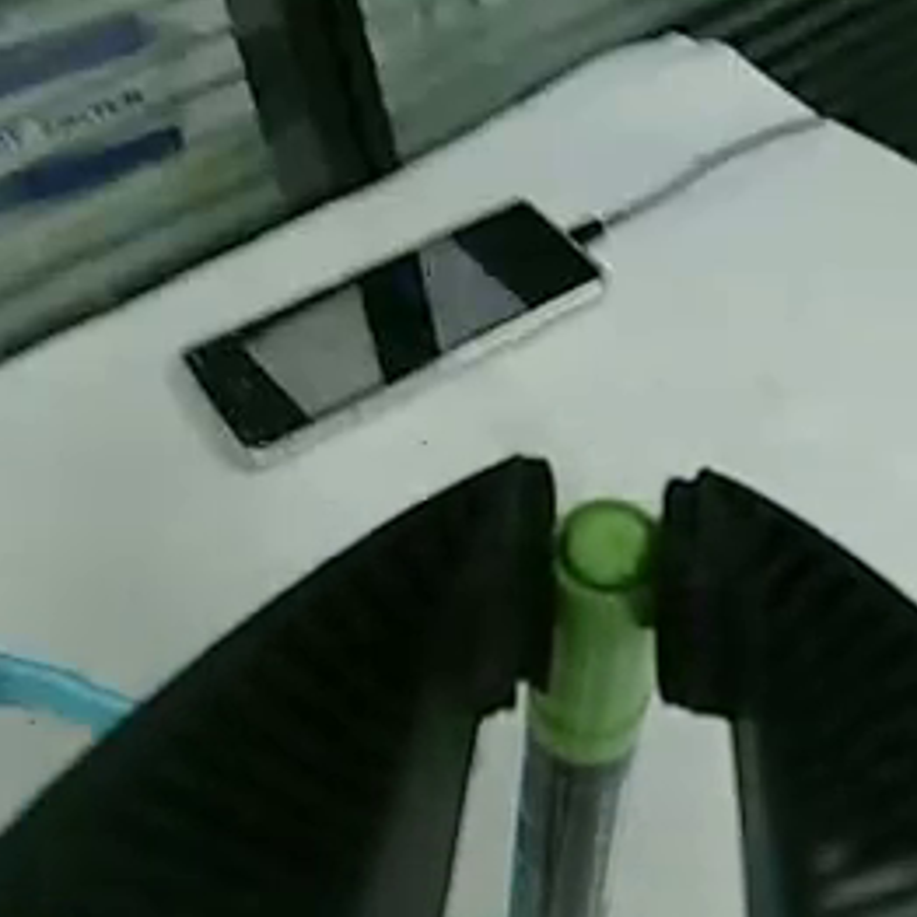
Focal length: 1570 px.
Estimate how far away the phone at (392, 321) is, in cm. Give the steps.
Real span ≈ 16.7 cm
Endpoints: (214, 406), (574, 235)
Span in the image = sqrt((574 - 214)^2 + (406 - 235)^2) = 399 px
Distance from the camera = focal length * real span / span in the image = 1570 * 16.7 / 399 = 65.7 cm
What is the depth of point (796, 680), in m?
0.106
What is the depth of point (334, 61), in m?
0.756
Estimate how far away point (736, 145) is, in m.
0.749
